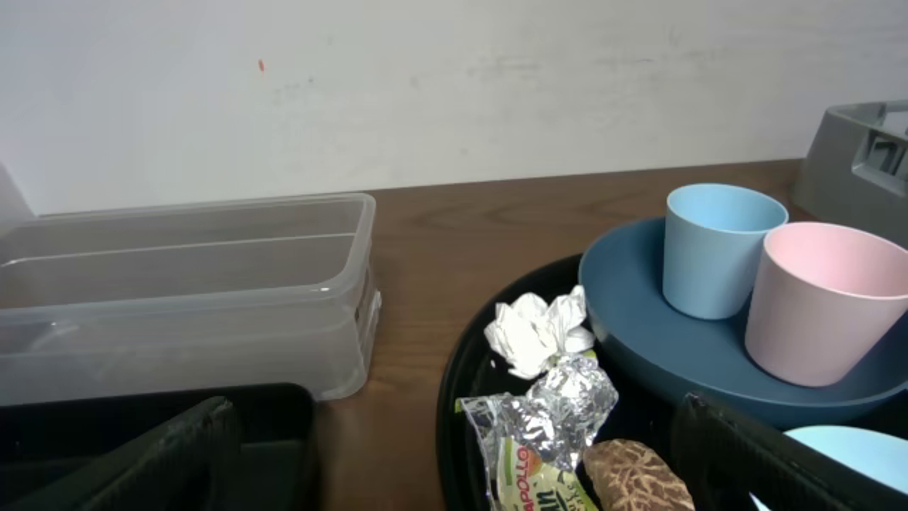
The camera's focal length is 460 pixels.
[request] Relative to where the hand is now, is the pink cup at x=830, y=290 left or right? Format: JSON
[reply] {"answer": "right"}
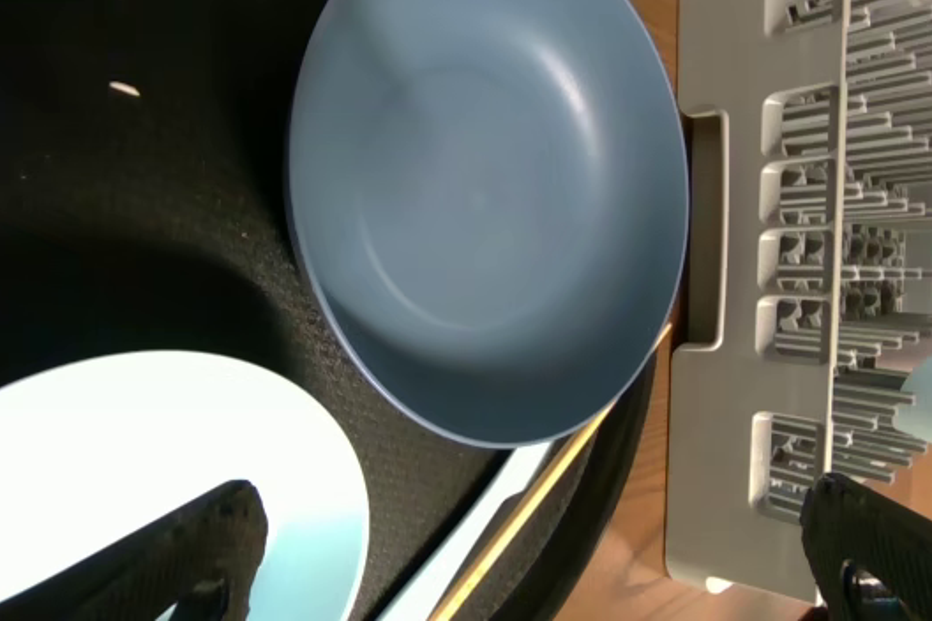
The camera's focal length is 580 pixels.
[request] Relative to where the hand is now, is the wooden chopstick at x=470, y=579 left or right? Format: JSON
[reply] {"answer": "left"}
